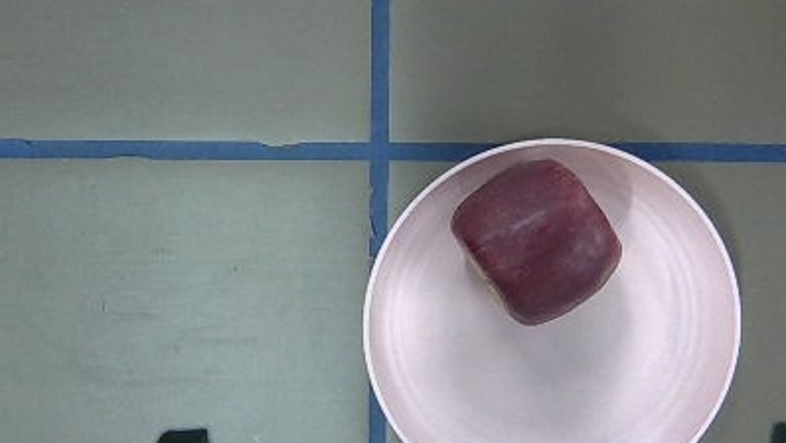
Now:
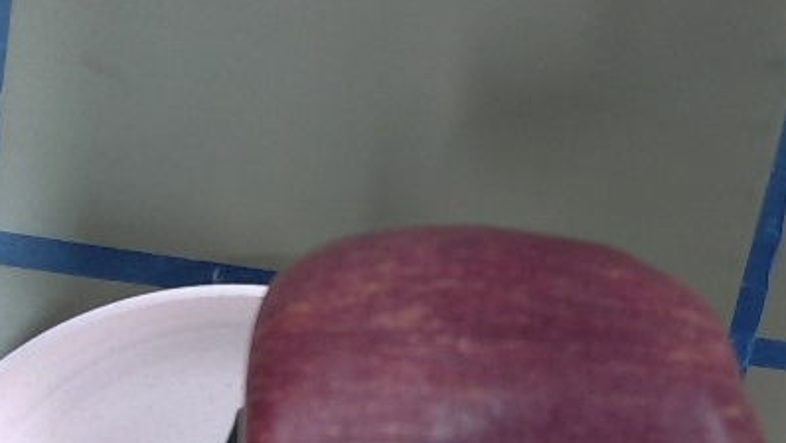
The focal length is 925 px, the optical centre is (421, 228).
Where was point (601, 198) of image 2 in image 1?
[723, 72]
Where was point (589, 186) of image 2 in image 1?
[715, 67]
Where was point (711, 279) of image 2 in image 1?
out of view
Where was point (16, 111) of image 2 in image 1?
[398, 75]
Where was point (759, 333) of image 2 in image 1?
out of view
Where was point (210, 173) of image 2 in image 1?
[501, 92]
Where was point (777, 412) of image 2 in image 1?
out of view
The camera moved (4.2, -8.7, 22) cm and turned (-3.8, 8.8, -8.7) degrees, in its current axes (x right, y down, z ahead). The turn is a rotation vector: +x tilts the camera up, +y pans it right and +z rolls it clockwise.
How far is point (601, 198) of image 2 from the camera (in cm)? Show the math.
Match in image 1: (723, 72)
Lens distortion: small
With the camera's turn undone = (723, 72) rotated by (3.8, -8.8, 8.7) degrees = (599, 51)
Disparity in y = 51 - 198 = -147 px
Pixels from centre = 51 - 228 = -177 px
Depth = (focal length * move down - pixels from centre * move ahead) / disparity = (925 * (-8.7) - (-177) * 22) / (-147) = (-8047.5 - (-3894)) / (-147) = -4153.5 / (-147) = 28.3 cm
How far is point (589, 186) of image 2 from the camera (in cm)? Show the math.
Match in image 1: (715, 67)
Lens distortion: small
With the camera's turn undone = (715, 67) rotated by (3.8, -8.8, 8.7) degrees = (592, 45)
Disparity in y = 45 - 186 = -141 px
Pixels from centre = 45 - 228 = -183 px
Depth = (focal length * move down - pixels from centre * move ahead) / disparity = (925 * (-8.7) - (-183) * 22) / (-141) = (-8047.5 - (-4026)) / (-141) = -4021.5 / (-141) = 28.5 cm
